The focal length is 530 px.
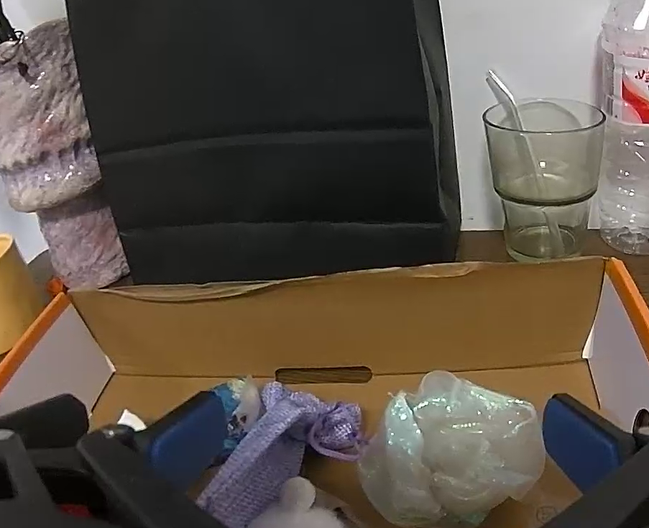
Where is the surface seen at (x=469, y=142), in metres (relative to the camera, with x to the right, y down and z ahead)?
(0.112, -0.096, 0.399)

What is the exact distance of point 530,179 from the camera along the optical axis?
0.328 m

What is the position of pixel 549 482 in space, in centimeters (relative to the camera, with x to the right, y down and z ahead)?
(10.2, 10.2, 21.7)

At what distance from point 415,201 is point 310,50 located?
0.109 m

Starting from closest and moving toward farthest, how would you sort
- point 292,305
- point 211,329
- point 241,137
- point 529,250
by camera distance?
point 292,305 < point 211,329 < point 241,137 < point 529,250

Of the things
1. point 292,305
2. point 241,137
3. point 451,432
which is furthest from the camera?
point 241,137

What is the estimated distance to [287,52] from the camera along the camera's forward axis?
11.57 inches

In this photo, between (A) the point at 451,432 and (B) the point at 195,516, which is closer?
(B) the point at 195,516

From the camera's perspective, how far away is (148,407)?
0.318 meters

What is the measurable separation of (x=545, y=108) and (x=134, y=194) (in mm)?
315

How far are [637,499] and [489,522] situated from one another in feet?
0.555

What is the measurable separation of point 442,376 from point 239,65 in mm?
219

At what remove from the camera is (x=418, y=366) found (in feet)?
0.969

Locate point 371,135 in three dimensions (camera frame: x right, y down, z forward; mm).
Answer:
(26, -74, 301)

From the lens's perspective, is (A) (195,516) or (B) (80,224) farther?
(B) (80,224)

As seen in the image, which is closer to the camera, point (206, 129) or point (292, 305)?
point (292, 305)

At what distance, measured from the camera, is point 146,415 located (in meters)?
0.313

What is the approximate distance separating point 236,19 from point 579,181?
9.53 inches

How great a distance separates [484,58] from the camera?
36.5cm

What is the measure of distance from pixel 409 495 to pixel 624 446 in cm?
11.7

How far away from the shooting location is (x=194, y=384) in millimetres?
328

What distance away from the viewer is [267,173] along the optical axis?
342 mm

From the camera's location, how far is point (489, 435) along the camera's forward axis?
179 mm
